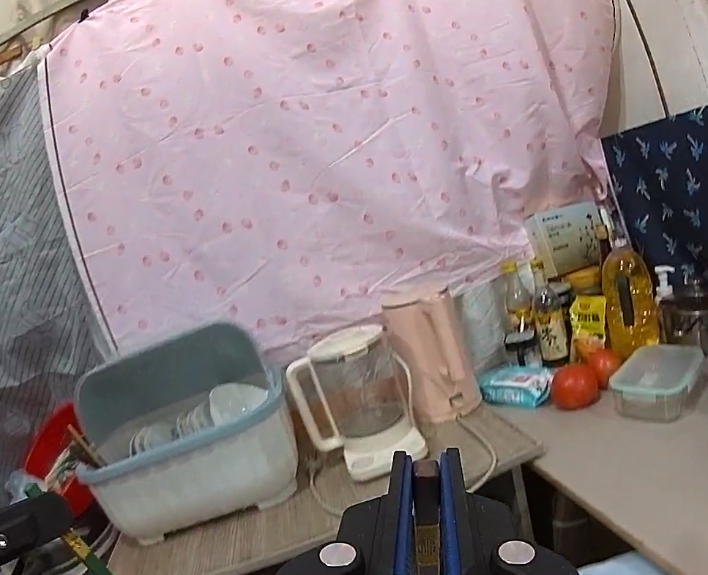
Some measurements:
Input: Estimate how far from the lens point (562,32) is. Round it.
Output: The camera sees point (562,32) at a depth of 94 centimetres.
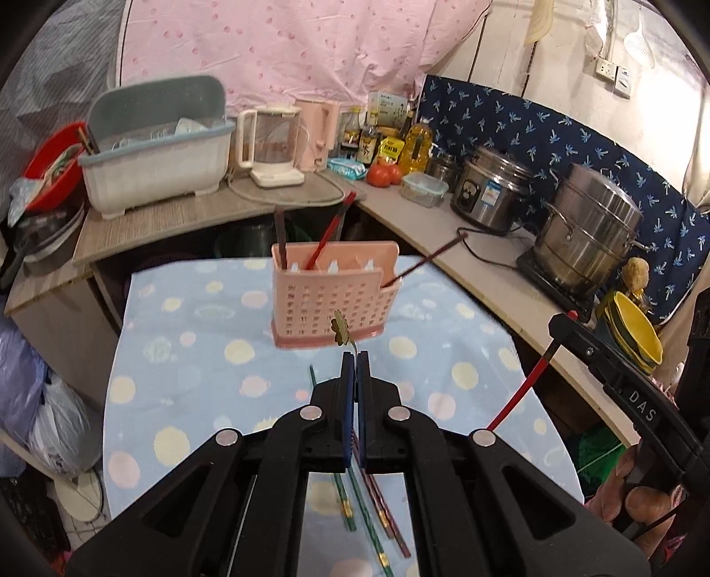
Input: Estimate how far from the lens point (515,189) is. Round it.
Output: The camera sees point (515,189) at a depth of 73 centimetres.
